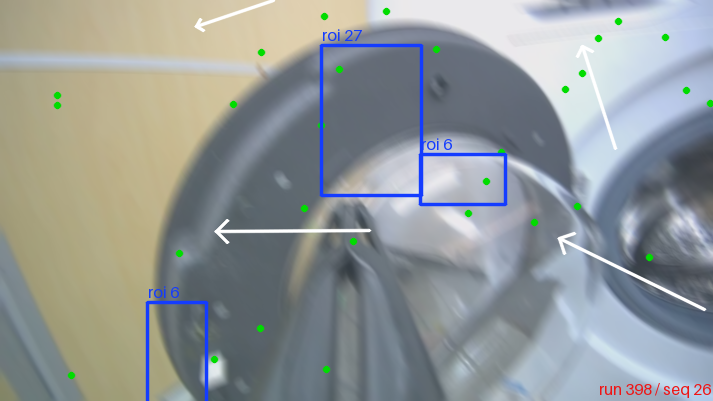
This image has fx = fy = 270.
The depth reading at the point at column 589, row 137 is 358 mm.
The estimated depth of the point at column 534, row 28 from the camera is 346 mm.
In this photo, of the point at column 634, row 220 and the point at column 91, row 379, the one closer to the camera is the point at column 634, row 220.
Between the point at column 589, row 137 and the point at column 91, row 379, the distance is 895 mm.
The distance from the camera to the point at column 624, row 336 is 395 mm.
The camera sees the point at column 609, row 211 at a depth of 367 mm.
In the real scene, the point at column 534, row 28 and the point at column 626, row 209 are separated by 282 mm, point to point.
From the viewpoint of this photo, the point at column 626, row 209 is 362 mm away.
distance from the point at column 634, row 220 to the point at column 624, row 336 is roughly 190 mm
